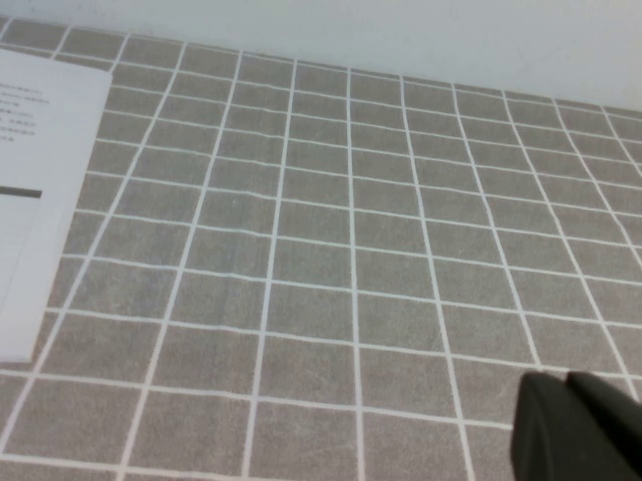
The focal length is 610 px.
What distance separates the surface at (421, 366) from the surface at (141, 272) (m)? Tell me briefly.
Roughly 0.154 meters.
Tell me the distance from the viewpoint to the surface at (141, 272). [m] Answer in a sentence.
The depth is 0.323 meters.
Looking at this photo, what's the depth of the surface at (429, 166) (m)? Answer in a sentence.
It's about 0.454 meters away.
